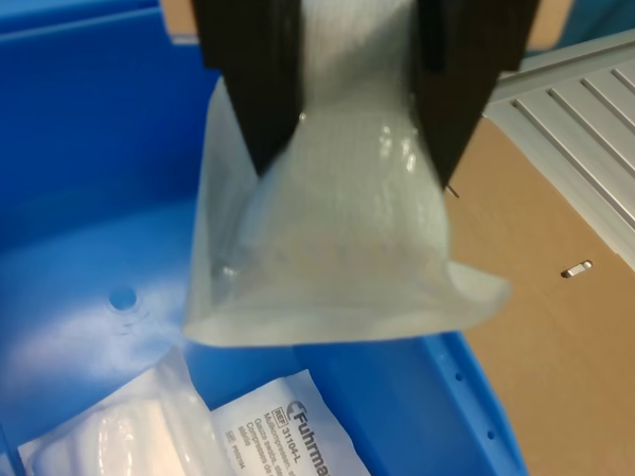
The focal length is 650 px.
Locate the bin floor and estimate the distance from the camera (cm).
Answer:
(81, 247), 31.8 cm

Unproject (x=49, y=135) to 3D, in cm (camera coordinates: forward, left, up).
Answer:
(27.3, 11.0, 4.2)

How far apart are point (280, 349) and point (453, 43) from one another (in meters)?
0.247

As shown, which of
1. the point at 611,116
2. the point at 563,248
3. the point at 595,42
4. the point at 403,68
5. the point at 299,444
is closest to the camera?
the point at 403,68

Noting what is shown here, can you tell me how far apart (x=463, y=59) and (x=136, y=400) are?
20.2 cm

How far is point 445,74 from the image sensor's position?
9.5 cm

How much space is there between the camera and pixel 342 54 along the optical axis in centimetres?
10.7

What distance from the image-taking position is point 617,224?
45.9cm

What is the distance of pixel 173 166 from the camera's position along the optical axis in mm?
341

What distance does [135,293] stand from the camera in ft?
1.031

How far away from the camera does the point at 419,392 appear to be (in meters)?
0.231

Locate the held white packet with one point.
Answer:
(336, 225)

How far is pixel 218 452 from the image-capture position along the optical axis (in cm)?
24.7

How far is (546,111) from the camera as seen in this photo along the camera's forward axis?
51.9cm

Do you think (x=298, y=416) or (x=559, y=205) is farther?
(x=559, y=205)

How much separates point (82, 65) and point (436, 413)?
181mm

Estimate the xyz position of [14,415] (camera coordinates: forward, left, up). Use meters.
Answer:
(0.272, 0.124, -0.072)

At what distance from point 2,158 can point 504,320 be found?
0.275 meters

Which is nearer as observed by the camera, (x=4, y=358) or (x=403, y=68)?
(x=403, y=68)
